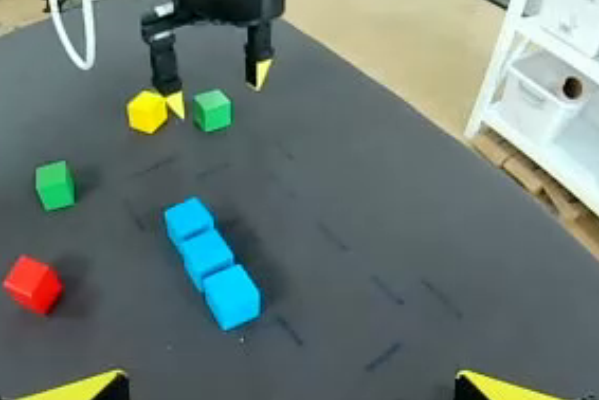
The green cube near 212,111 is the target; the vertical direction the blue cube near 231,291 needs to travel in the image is up.
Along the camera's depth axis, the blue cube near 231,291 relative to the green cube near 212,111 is closer.
